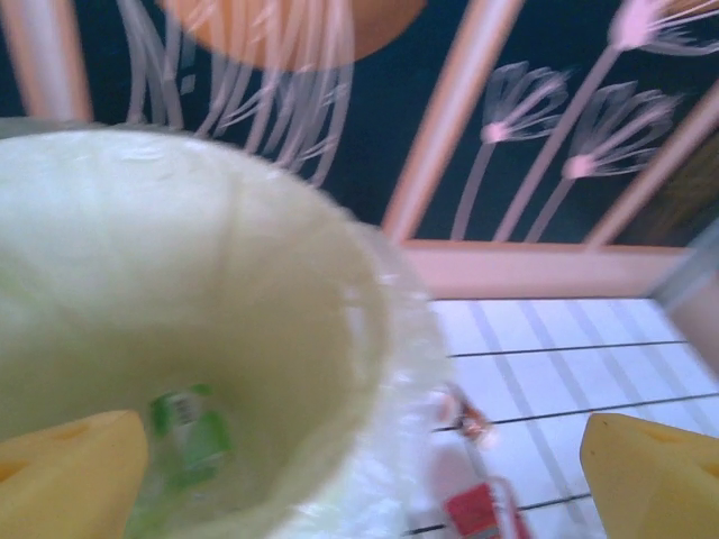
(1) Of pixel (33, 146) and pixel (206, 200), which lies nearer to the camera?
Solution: Pixel (33, 146)
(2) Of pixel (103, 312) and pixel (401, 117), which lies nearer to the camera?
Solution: Pixel (103, 312)
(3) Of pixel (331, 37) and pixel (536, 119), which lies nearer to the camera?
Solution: Pixel (331, 37)
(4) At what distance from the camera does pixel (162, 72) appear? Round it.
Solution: 36 cm
